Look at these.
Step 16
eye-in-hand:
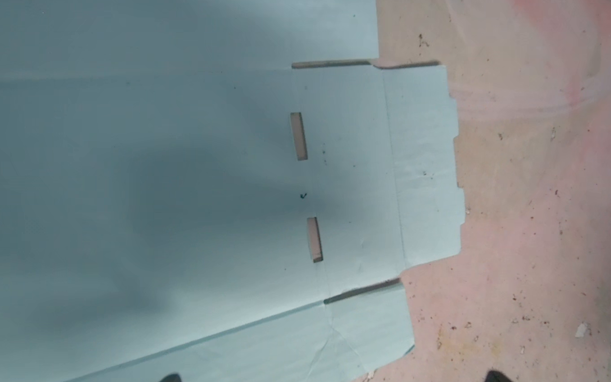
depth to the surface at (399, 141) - 0.158m
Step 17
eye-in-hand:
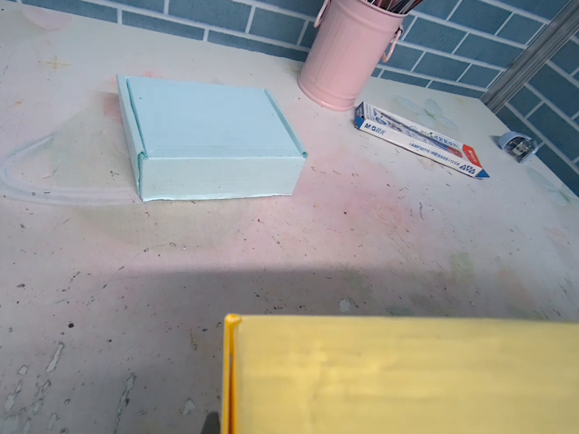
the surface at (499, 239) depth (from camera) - 0.433m
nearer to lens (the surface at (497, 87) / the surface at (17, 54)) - the surface at (17, 54)
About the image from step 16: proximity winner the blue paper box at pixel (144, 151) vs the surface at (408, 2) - the blue paper box at pixel (144, 151)
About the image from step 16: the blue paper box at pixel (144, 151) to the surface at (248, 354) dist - 0.092m
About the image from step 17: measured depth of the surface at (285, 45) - 0.548m
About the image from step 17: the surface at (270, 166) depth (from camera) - 0.282m
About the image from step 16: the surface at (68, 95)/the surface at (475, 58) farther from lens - the surface at (475, 58)
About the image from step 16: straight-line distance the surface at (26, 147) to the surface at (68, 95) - 0.022m
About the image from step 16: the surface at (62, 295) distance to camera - 0.118m
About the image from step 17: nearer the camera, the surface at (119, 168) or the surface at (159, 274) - the surface at (159, 274)
